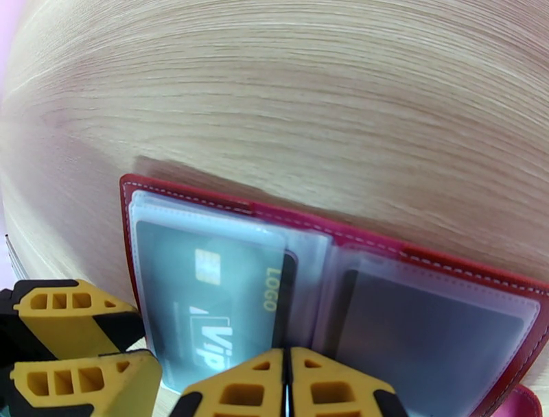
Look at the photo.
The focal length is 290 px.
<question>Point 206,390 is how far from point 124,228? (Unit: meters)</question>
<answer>approx. 0.074 m</answer>
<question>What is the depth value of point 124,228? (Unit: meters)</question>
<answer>approx. 0.104 m</answer>
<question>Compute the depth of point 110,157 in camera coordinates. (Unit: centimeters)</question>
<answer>approx. 11.1 cm</answer>
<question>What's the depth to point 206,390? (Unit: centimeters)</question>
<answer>approx. 6.2 cm</answer>
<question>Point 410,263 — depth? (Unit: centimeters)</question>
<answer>approx. 6.7 cm</answer>
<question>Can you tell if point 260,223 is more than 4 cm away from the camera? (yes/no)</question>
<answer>yes</answer>
